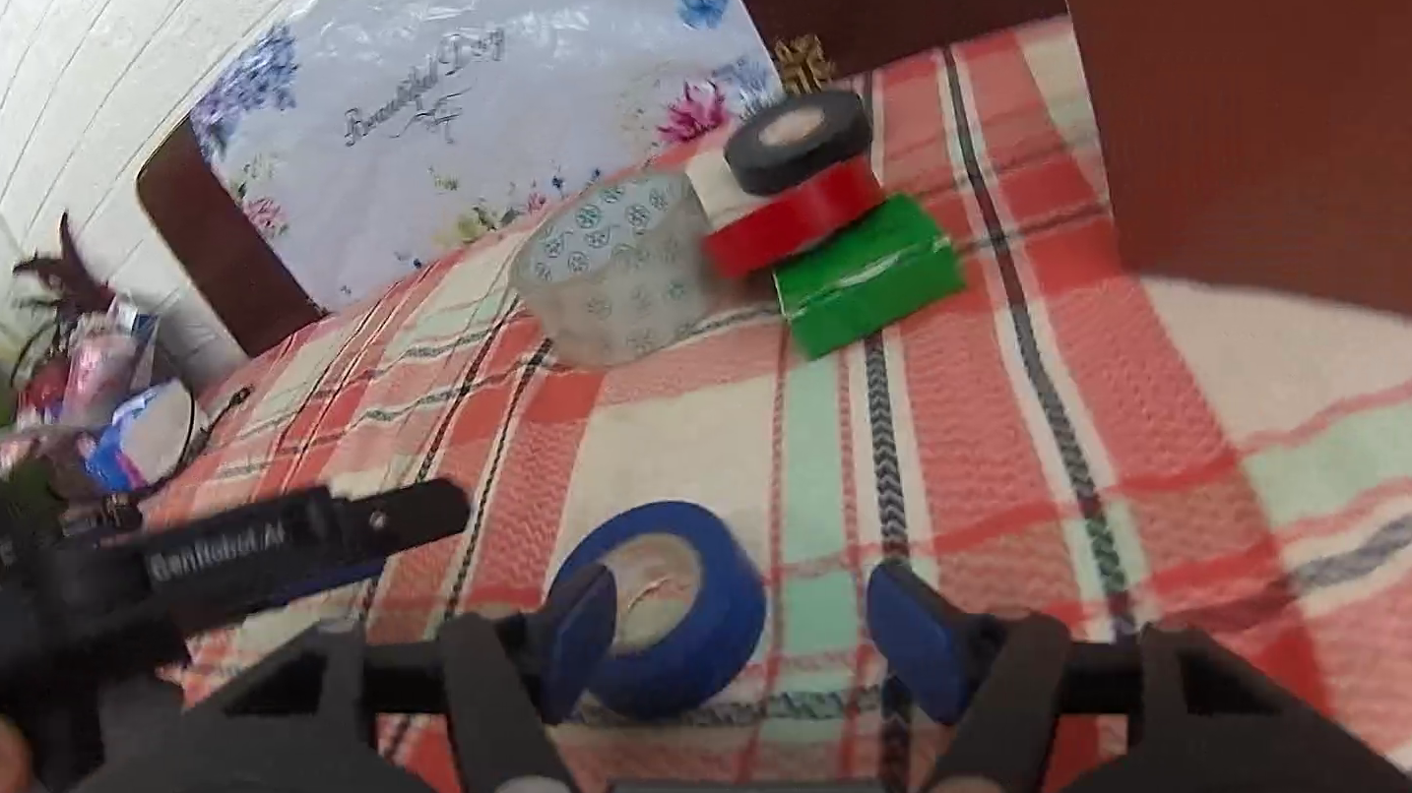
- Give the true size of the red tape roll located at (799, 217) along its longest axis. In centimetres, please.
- Roughly 6.8 centimetres.
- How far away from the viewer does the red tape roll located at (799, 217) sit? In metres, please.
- 0.251 metres.
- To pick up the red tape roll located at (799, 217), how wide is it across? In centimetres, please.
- That'd be about 2.2 centimetres.
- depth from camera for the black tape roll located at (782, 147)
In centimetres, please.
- That's 34.3 centimetres.
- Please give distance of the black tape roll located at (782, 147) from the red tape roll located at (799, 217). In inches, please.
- roughly 4.4 inches
